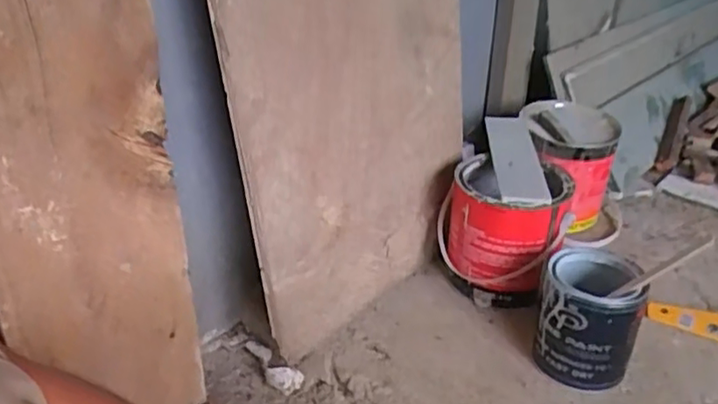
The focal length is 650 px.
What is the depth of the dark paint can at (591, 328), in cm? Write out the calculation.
Opposite edges: (590, 248), (590, 391)
True size ≈ 16.5 cm
Size in the image = 391 - 248 = 143 px
Depth = focal length * true size / size in the image = 650 * 16.5 / 143 = 75.0 cm
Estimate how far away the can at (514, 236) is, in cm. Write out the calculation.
Opposite edges: (486, 152), (486, 307)
True size ≈ 21.0 cm
Size in the image = 307 - 152 = 155 px
Depth = focal length * true size / size in the image = 650 * 21.0 / 155 = 88.1 cm
